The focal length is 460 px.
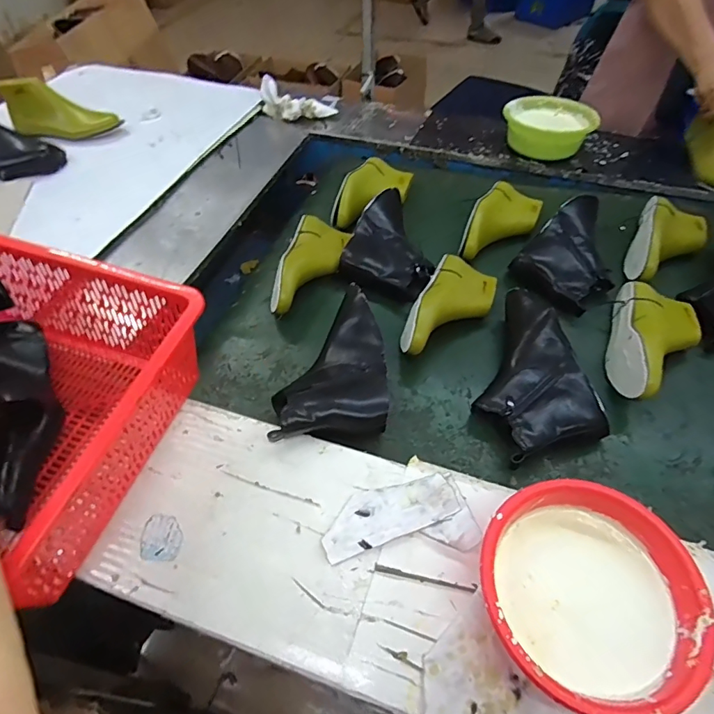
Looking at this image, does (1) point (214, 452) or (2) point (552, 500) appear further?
(1) point (214, 452)

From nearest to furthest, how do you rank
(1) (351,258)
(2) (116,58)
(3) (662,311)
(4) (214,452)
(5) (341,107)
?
(4) (214,452), (3) (662,311), (1) (351,258), (5) (341,107), (2) (116,58)

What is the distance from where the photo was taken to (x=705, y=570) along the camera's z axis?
0.489 meters

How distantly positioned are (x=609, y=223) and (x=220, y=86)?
3.237ft

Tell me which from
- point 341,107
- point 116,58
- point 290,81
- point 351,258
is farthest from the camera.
point 290,81

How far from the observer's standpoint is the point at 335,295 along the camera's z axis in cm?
80.5

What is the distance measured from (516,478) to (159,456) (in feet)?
1.476

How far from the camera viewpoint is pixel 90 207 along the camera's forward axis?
2.891ft

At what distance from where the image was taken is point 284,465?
565 millimetres

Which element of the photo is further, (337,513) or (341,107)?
(341,107)

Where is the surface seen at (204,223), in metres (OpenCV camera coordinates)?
(-0.292, -0.258, 0.892)

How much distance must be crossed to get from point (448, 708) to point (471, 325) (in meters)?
0.518

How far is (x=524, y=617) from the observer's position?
1.407 feet

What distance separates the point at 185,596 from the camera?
19.04 inches

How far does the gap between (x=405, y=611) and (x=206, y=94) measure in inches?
48.74

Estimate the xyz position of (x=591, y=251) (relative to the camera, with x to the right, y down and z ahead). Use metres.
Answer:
(0.399, -0.179, 0.789)

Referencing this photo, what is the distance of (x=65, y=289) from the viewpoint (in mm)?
609

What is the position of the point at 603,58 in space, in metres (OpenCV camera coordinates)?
(0.593, -0.718, 1.115)

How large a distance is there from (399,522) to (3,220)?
2.974 ft

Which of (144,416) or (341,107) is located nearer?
(144,416)

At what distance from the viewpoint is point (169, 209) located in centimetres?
92.1

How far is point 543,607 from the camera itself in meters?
0.432

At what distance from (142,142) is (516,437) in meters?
1.003
